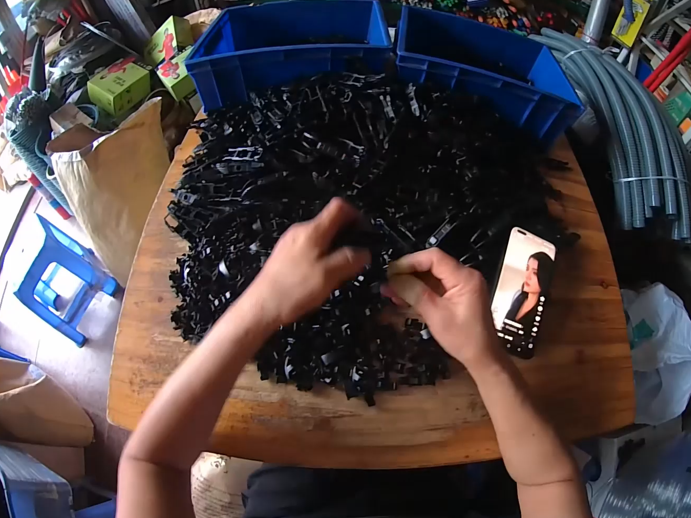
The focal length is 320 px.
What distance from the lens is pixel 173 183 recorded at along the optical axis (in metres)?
0.440

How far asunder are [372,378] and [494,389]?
130 mm

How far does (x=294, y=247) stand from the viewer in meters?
0.246

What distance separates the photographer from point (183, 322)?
34.5cm

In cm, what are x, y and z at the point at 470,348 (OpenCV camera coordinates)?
(10.1, 7.3, 24.1)

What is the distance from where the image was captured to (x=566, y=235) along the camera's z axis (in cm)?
40.6

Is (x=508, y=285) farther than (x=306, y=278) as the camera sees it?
Yes

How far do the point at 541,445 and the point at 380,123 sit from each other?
1.425 feet

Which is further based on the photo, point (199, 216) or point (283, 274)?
point (199, 216)

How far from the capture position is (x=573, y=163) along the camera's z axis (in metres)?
0.497

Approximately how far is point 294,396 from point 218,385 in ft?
0.344

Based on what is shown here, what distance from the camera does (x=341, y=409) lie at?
31.6 cm

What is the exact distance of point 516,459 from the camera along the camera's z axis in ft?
0.829

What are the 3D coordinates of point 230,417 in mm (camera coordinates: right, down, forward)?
(-131, 170, 306)

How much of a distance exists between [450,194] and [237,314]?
11.36 inches

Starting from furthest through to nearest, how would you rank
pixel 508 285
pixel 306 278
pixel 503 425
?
pixel 508 285 → pixel 503 425 → pixel 306 278

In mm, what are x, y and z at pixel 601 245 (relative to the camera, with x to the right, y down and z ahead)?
(425, -28, 413)

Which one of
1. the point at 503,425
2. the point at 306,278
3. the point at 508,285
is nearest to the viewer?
the point at 306,278

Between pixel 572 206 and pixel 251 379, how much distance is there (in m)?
0.557

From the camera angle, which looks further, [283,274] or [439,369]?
[439,369]

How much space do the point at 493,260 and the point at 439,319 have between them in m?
0.171

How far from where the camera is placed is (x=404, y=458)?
292mm

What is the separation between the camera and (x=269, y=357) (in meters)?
0.331
